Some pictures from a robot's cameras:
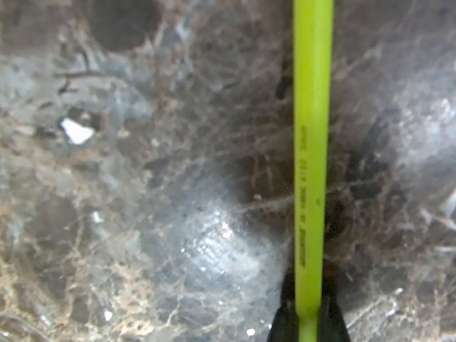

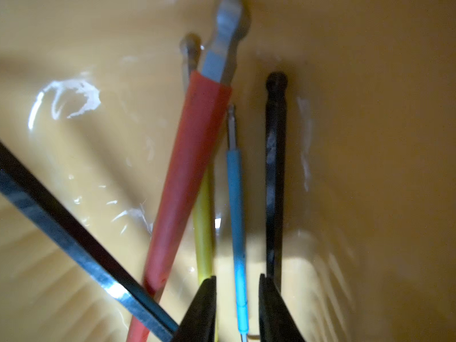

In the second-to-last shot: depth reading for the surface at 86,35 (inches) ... 2.8
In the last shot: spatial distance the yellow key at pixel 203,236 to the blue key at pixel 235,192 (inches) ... 1.0
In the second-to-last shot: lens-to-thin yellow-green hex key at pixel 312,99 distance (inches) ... 2.2
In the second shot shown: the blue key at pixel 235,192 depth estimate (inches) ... 3.3
